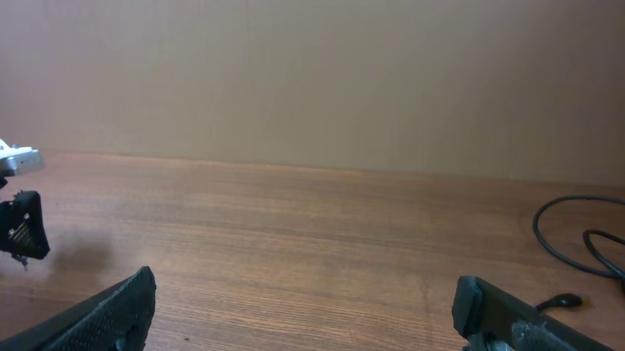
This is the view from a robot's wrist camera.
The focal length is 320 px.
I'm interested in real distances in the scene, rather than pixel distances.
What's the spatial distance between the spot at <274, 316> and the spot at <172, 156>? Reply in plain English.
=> Taking depth into account, the spot at <274, 316> and the spot at <172, 156> are 49.3 centimetres apart.
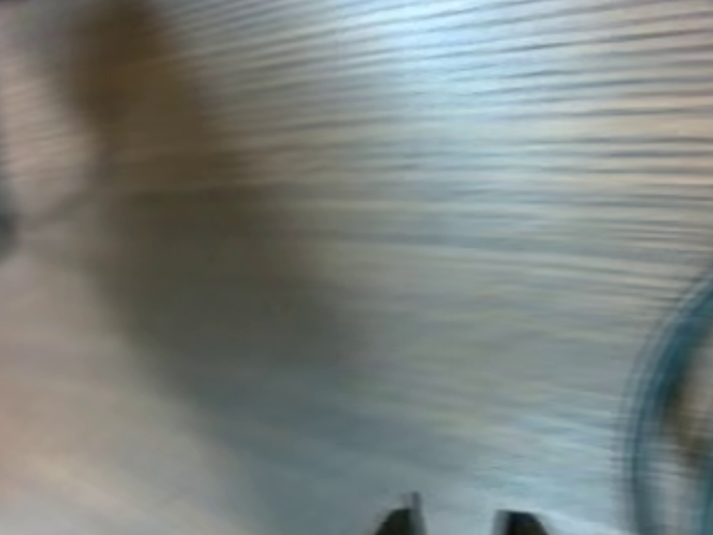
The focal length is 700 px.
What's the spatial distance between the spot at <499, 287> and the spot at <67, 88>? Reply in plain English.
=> Taking depth into account, the spot at <499, 287> and the spot at <67, 88> are 18.0 centimetres apart.
